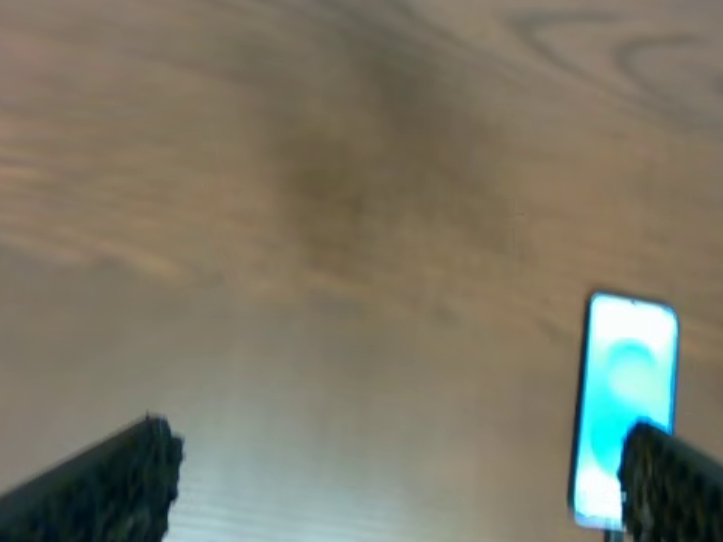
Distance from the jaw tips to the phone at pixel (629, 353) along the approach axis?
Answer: 239 mm.
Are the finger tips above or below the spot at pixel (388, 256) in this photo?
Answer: Below.
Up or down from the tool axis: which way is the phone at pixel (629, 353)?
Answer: Down.
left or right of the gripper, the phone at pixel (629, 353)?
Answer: Right.
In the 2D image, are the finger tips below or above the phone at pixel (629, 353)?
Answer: Below.
